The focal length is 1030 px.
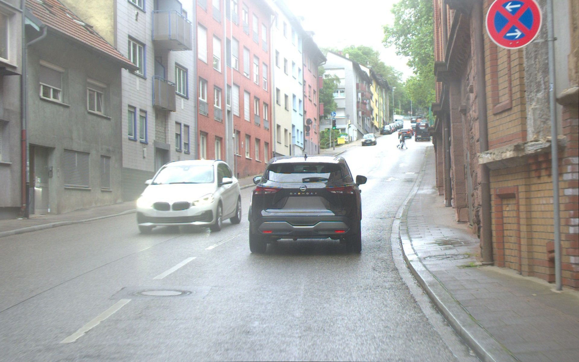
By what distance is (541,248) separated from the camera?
11971mm

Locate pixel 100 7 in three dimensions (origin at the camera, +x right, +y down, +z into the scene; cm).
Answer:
(-707, -641, 3916)

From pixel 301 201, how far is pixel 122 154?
905 inches

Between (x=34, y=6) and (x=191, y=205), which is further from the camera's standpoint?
(x=34, y=6)

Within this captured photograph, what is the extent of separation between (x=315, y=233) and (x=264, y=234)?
79 cm

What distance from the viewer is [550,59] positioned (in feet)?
38.4

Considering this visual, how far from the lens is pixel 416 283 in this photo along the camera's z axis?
12.9 meters

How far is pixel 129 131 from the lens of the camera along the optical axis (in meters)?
38.7

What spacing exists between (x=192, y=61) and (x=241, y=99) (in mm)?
11083

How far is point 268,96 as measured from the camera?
6981cm

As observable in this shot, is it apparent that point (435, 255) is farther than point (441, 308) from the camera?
Yes

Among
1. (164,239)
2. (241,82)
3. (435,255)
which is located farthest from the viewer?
(241,82)

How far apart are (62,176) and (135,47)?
9.15 m

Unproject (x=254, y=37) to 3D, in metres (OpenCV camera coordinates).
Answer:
(-2.10, -8.74, 65.14)

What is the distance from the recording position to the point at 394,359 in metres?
8.16

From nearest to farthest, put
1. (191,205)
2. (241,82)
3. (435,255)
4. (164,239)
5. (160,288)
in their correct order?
(160,288)
(435,255)
(164,239)
(191,205)
(241,82)

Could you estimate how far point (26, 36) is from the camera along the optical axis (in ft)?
92.8

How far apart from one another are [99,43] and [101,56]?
141cm

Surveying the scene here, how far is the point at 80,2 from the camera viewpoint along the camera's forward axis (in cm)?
3929

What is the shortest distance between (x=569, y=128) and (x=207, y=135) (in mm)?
40762

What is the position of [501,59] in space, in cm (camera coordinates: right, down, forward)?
(272, -149, 1317)

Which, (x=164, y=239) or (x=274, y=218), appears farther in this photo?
(x=164, y=239)

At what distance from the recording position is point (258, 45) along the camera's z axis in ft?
218
